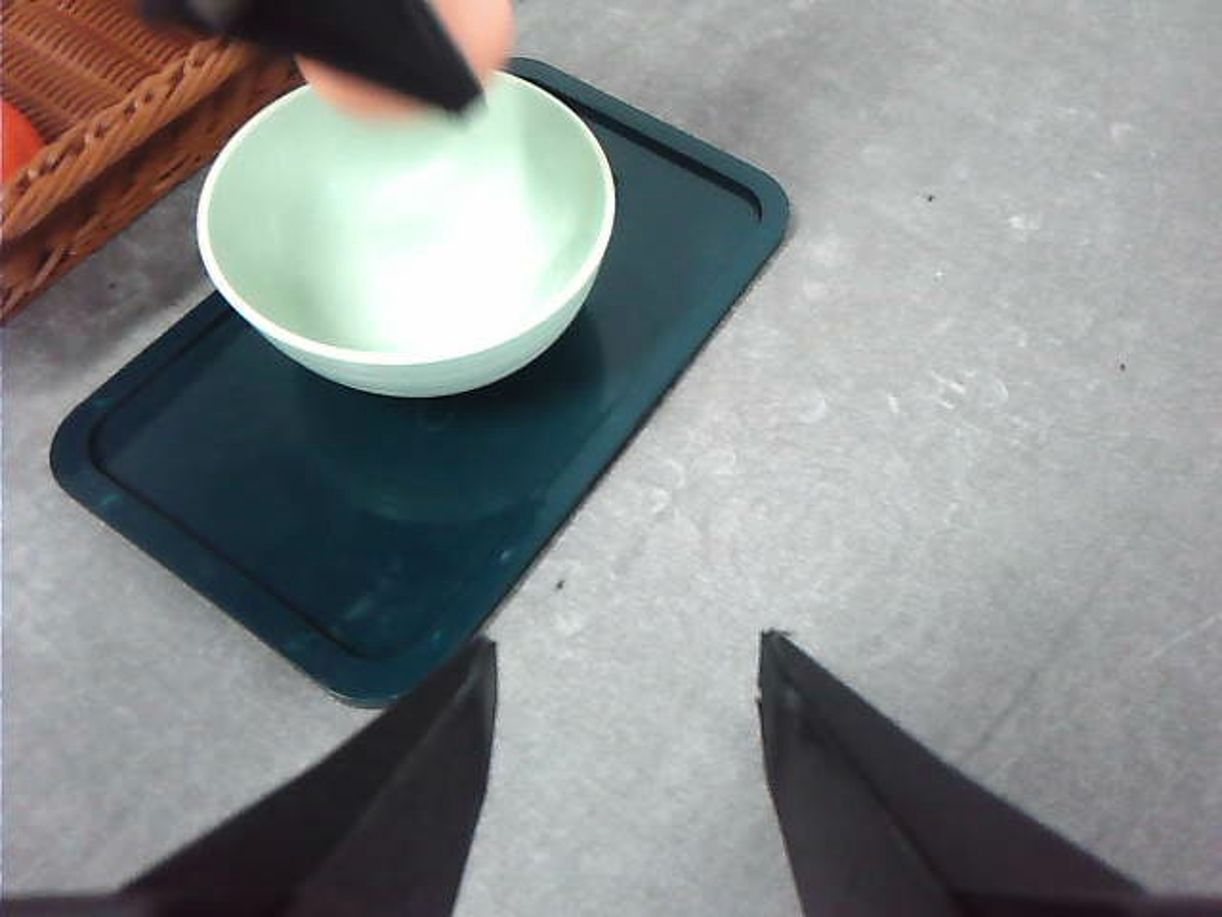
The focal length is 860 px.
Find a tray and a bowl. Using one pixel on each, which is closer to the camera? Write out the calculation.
Tray: pixel (363, 526), depth: about 29.3 cm
Bowl: pixel (413, 256), depth: about 33.6 cm
Compare the depths: 29.3 < 33.6
Closer to the camera: tray
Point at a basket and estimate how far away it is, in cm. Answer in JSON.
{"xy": [134, 106], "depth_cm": 29.0}
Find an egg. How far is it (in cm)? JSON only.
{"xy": [485, 48], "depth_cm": 20.0}
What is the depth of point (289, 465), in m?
0.303
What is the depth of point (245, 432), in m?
0.308
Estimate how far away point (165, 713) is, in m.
0.264
